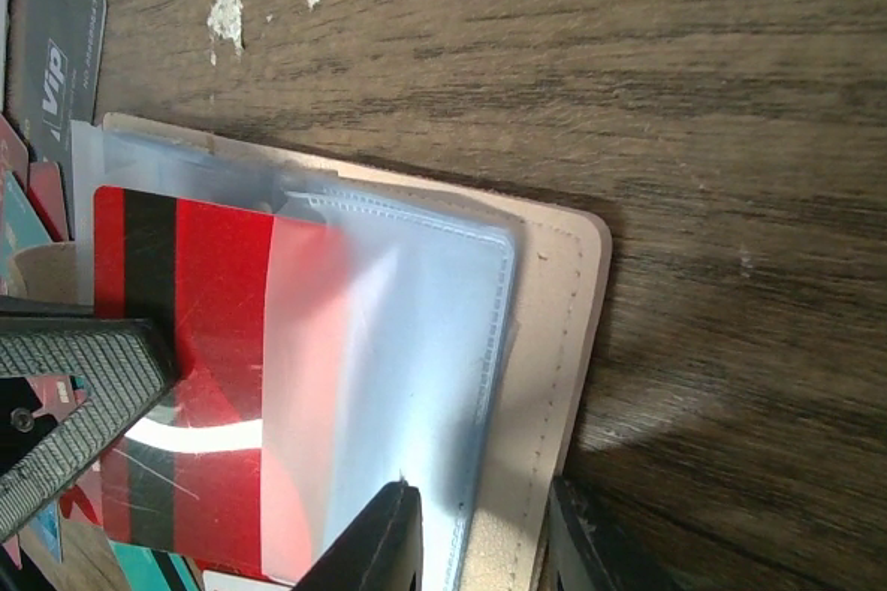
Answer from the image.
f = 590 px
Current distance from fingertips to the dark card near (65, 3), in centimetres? about 20.1cm
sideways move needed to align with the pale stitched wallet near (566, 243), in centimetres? right 1.2cm
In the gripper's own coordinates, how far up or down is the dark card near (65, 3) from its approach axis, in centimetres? up 8.1cm
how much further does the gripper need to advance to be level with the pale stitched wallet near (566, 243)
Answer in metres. about 0.010m
